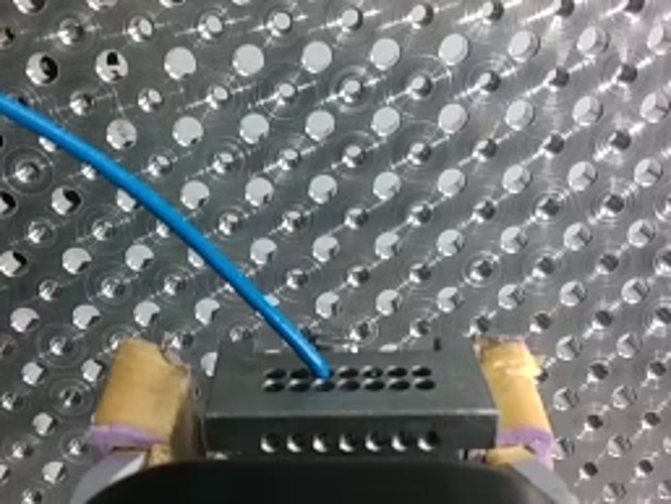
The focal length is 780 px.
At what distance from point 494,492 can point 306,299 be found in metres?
0.193

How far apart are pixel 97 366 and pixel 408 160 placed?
0.130 m

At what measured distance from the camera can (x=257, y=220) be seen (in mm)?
260

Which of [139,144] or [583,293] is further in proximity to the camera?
[583,293]

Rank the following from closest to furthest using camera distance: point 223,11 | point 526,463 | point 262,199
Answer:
point 526,463, point 223,11, point 262,199

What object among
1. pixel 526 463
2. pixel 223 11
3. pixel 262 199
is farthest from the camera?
pixel 262 199

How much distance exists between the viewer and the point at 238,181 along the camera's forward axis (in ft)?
0.837

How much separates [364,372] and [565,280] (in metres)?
0.179

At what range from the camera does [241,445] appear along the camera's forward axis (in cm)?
10.3

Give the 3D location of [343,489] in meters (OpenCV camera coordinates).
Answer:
(0.001, 0.024, 0.080)

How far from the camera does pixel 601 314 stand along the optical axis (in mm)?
278

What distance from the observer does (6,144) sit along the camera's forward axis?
0.241m

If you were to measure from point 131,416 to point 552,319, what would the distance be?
203mm

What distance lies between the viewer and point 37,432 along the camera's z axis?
0.902 ft

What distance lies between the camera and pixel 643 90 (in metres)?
0.250

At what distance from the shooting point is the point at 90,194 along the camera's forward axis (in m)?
0.250

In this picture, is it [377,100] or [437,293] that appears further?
[437,293]

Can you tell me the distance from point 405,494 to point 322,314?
0.194m

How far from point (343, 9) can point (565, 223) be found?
10.2 centimetres

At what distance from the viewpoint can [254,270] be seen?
267 mm

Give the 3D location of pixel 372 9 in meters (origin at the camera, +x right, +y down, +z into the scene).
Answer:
(0.011, -0.073, 0.238)

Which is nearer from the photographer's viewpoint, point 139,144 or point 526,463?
point 526,463

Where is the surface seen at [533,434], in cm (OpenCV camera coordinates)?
(2.7, 2.4, 10.6)
